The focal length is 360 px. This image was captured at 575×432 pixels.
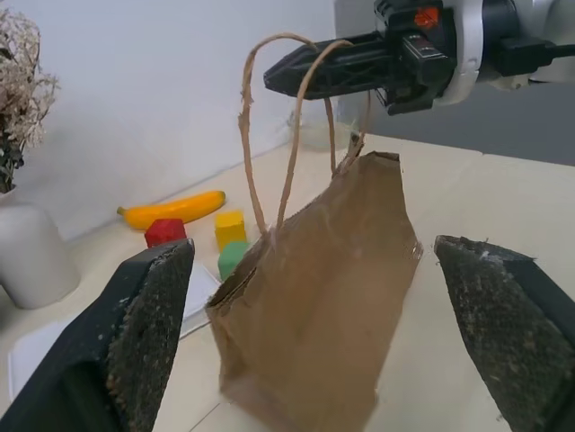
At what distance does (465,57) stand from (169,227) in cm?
42.5

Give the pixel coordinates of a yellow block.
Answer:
(230,225)

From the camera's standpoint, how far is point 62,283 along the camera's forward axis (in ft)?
1.523

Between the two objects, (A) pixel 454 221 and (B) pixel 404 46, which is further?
(A) pixel 454 221

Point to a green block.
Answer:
(232, 257)

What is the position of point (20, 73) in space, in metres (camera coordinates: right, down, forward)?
(-0.267, -0.149, 0.353)

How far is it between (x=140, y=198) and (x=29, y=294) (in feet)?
0.861

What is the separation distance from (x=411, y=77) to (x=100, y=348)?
7.79 inches

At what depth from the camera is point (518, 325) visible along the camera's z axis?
6.8cm

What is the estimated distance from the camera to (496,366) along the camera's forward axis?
7.6 cm

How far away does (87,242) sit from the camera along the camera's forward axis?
587mm

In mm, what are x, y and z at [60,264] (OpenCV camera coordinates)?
(-294, 56, 461)

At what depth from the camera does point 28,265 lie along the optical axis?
1.413 ft

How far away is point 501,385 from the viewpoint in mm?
75

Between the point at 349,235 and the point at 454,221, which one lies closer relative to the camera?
the point at 349,235

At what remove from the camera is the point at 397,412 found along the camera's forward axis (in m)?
0.274

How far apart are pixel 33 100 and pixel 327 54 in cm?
35.0

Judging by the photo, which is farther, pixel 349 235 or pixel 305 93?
pixel 349 235

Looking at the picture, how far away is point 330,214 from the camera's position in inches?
10.31
